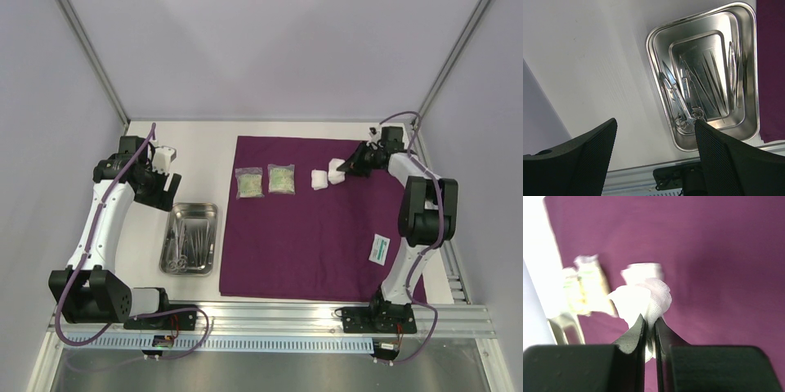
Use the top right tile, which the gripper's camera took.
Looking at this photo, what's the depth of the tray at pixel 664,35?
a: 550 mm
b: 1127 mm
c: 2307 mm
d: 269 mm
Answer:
d
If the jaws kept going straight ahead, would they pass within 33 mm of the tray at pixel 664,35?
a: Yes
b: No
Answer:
a
